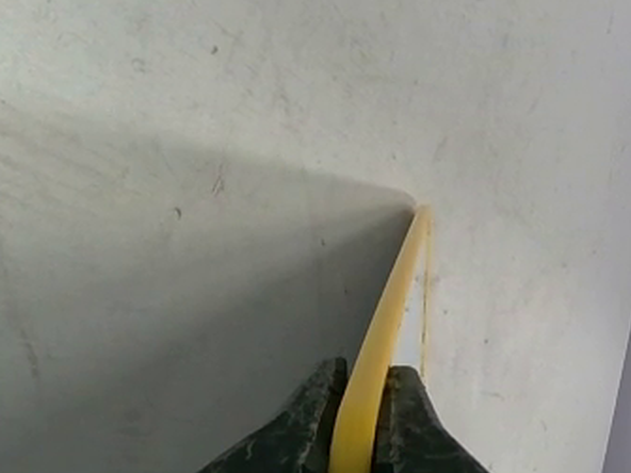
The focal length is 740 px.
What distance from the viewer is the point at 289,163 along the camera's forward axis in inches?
11.51

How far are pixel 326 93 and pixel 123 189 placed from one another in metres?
0.107

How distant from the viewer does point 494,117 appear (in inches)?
17.14

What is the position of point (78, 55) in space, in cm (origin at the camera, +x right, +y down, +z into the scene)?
(-6.5, -5.0, 21.6)

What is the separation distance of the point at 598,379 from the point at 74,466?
1.948ft

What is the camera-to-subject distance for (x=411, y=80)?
357 mm

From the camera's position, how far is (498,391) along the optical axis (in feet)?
1.616

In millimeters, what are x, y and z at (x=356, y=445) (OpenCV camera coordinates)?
(6, 30, 104)

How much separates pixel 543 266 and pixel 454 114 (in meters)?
0.188

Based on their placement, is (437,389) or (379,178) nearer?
(379,178)

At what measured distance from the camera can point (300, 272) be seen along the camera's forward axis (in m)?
0.305

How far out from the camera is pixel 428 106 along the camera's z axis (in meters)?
0.372

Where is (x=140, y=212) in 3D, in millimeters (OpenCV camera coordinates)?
(-54, -7, 239)

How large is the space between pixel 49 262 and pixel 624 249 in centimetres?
62.7

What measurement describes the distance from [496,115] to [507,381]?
18.7 centimetres

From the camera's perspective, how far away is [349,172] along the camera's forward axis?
0.325 metres

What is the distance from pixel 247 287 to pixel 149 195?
0.189ft

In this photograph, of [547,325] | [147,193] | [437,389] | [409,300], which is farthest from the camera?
[547,325]

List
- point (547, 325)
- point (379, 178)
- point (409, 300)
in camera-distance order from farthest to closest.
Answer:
point (547, 325) → point (409, 300) → point (379, 178)

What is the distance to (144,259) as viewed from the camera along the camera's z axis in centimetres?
24.1

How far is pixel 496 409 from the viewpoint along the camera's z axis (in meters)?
0.493

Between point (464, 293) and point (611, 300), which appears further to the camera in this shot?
point (611, 300)

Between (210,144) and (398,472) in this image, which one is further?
(210,144)
